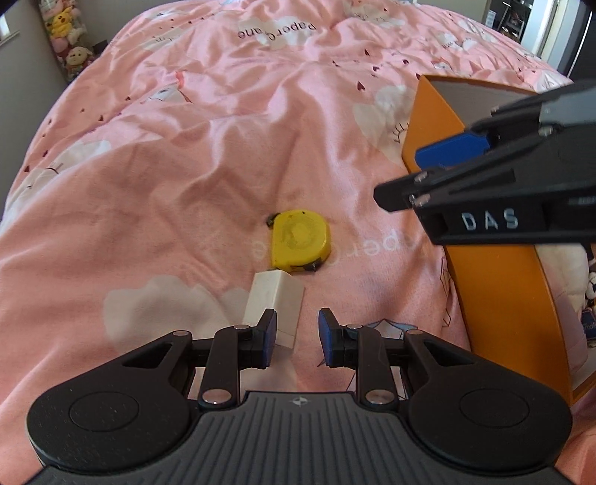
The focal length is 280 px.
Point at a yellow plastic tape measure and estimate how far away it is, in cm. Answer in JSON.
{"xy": [301, 246], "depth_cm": 23.3}
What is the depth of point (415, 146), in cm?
26.9
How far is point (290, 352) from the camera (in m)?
0.193
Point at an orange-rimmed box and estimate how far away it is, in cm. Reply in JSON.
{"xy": [506, 299], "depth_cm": 15.6}
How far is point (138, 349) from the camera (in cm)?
7.8
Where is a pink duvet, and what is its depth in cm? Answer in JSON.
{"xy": [216, 116], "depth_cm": 28.0}
